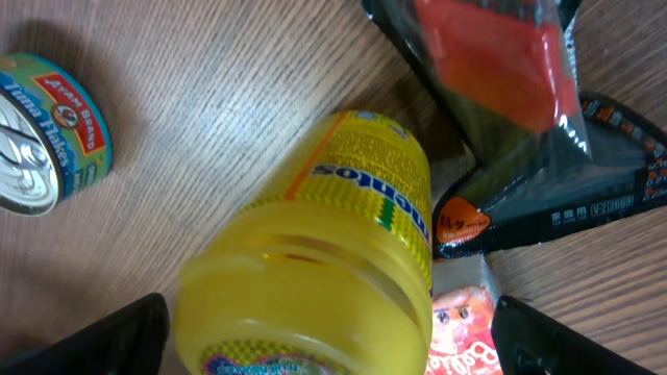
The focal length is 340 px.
sideways move needed to align with the yellow can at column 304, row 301?
Best guess: 0.004 m left.
Please tell me the depth of the yellow can as seen from the camera.
Roughly 0.055 m.
In image space from the wrist cam, does the gripper go up or down toward the yellow can?
I'd say up.
